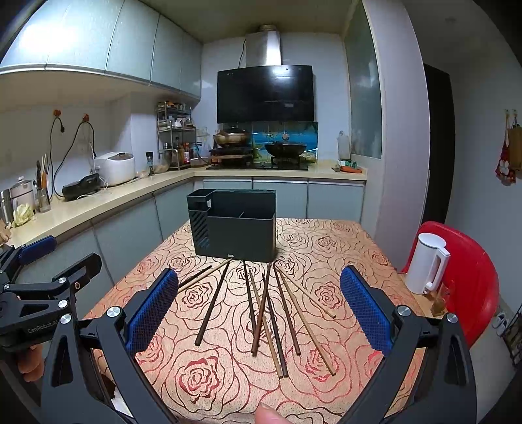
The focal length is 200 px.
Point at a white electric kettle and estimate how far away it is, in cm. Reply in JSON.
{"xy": [421, 265], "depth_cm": 57.0}
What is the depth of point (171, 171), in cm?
146.7
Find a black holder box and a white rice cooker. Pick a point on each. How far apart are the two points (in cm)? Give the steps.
Black holder box: at (231, 222), depth: about 46.2 cm
White rice cooker: at (116, 168), depth: about 99.0 cm
Gap in the image plane: about 86.6 cm
Depth gap = 99.0 - 46.2 = 52.8 cm
Straight-line distance = sqrt(gap in the image plane^2 + depth gap^2) = sqrt(86.6^2 + 52.8^2) = 101.4 cm
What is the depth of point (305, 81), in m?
1.395
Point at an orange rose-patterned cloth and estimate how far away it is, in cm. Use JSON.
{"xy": [214, 382], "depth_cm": 19.1}
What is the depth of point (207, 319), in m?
0.300
